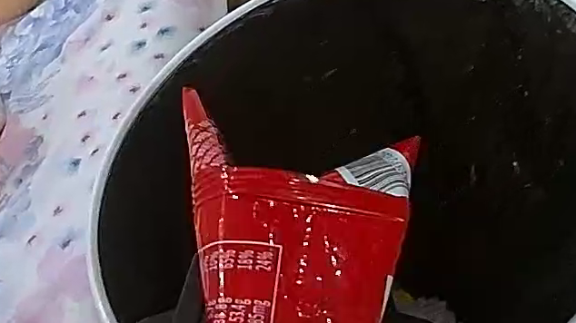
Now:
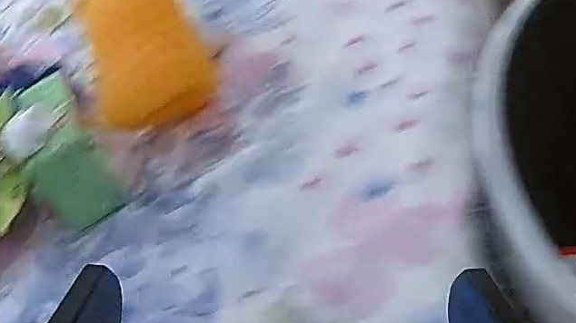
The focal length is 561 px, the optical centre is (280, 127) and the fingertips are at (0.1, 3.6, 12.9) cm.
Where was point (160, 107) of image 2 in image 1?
out of view
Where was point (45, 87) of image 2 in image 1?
out of view
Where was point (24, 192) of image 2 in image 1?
out of view
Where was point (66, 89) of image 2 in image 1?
out of view
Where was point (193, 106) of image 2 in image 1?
out of view
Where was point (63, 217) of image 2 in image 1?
out of view
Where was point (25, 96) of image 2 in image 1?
out of view
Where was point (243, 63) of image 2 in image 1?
[13, 139]
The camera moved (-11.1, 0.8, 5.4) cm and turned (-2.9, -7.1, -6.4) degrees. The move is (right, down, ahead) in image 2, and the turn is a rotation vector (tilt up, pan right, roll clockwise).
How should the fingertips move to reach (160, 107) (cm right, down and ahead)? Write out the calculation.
Same point in image 1: out of view, so can't triangulate
Estimated depth: about 27.0 cm
Right of the camera = (x - centre x) * depth / focal length = (160 - 280) * 27.0 / 561 = -5.8 cm
Down from the camera = (y - centre y) * depth / focal length = (107 - 127) * 27.0 / 561 = -1.0 cm
Offset = (right, down, depth) - fingertips = (-5.8, -1.0, 27.0) - (0.1, 3.6, 12.9) = (-5.9, -4.6, 14.1) cm
Would the fingertips close on that exact spot? no
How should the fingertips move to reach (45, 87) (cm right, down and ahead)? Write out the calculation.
Same point in image 1: out of view, so can't triangulate
Estimated depth: about 30.3 cm
Right of the camera: about -13.5 cm
Down from the camera: about -2.3 cm
Offset = (right, down, depth) - fingertips = (-13.5, -2.3, 30.3) - (0.1, 3.6, 12.9) = (-13.6, -5.9, 17.4) cm
Would the fingertips close on that exact spot? no
